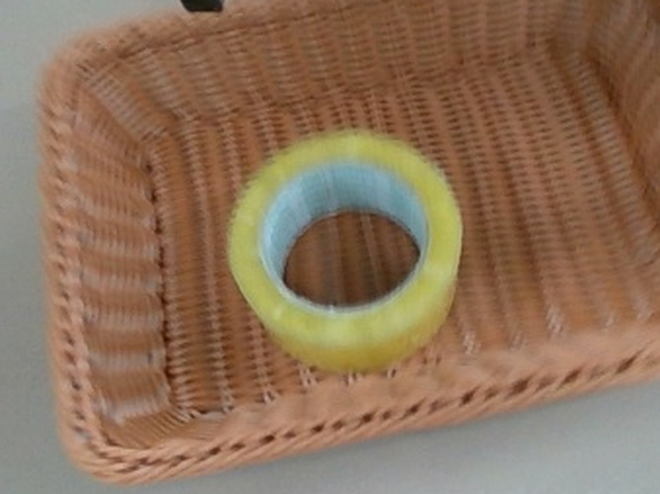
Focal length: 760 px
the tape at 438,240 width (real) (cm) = 11.2
